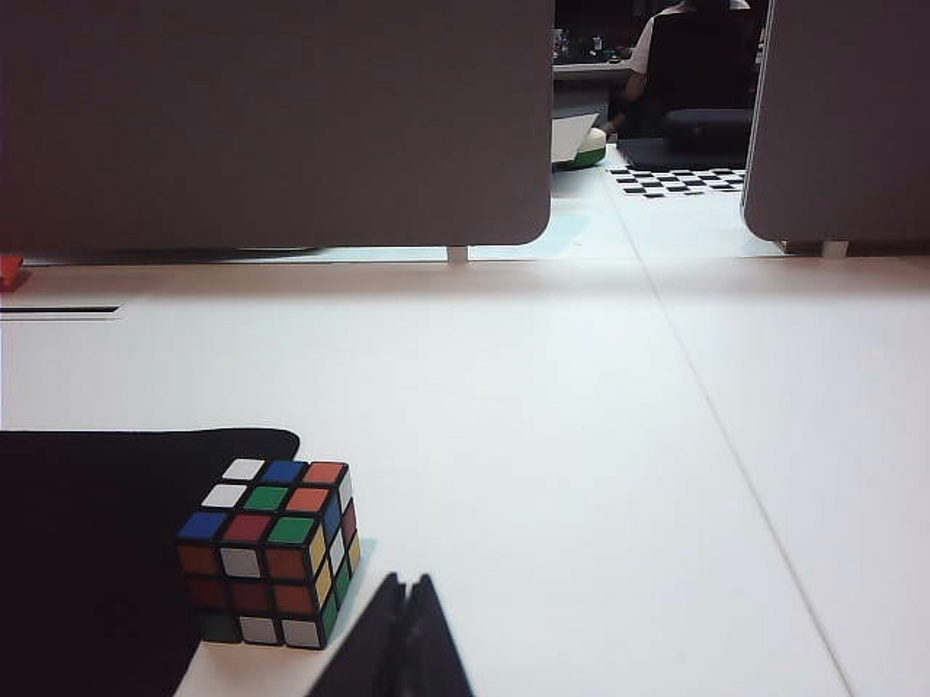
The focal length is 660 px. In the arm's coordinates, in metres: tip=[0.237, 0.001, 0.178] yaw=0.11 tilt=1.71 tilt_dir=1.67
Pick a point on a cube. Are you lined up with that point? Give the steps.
Cube: pixel (269, 548)
Where the gripper would land if it went straight down: below the picture
Error right in the picture: about -0.077 m
Error up in the picture: about 0.137 m
Picture right, in the arm's axes = (cos(yaw), sin(yaw)) = (cos(0.11), sin(0.11)) = (0.994, 0.110)
Picture up, in the arm's axes = (-sin(yaw), cos(yaw)) = (-0.110, 0.994)
Move = error right * picture right + error up * picture up = -0.077 * (0.994, 0.110) + 0.137 * (-0.110, 0.994) = (-0.092, 0.128) m
New position = tip + move = (0.237, 0.001) + (-0.092, 0.128) = (0.145, 0.129) m
Distance to move = sqrt((-0.092)^2 + 0.128^2) = 0.158 m
Lined up (within 0.02 m)? 0.158 >= 0.02, so no
